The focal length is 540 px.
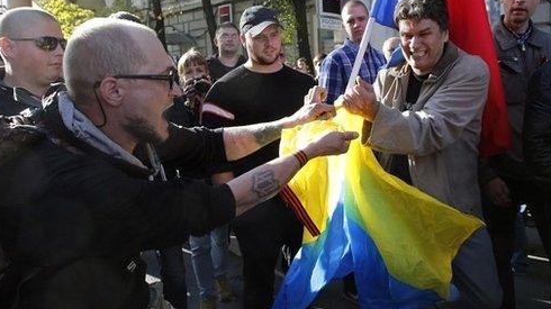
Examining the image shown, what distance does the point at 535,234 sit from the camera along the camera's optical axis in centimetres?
569

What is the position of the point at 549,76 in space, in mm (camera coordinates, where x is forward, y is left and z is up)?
(2745, -1388, 394)

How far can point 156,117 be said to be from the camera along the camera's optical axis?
1865 millimetres

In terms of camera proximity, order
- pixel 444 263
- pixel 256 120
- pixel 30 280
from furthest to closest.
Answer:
1. pixel 256 120
2. pixel 444 263
3. pixel 30 280

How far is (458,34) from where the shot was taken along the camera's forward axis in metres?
3.04

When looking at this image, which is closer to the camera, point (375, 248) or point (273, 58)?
point (375, 248)

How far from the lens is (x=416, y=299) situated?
2638 millimetres

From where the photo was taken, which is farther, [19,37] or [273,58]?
[273,58]

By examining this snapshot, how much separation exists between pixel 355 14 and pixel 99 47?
11.1 feet

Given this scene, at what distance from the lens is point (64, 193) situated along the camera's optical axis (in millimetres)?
1535

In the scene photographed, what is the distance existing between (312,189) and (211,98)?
102cm

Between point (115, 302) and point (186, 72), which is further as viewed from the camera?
point (186, 72)

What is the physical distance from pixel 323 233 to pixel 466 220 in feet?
2.37

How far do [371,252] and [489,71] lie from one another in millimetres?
1200

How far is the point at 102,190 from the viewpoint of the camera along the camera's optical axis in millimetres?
1542

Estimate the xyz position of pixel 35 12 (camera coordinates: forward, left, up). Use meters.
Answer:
(2.98, 1.35, 0.80)

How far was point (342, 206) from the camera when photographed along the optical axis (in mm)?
2847

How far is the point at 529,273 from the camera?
475 cm

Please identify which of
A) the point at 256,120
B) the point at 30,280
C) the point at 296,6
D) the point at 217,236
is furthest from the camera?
the point at 296,6

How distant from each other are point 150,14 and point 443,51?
645 inches

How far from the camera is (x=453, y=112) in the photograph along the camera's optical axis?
2655 millimetres

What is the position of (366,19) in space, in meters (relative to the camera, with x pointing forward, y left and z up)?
(4.81, -0.81, 1.21)

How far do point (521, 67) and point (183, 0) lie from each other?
20.5 metres
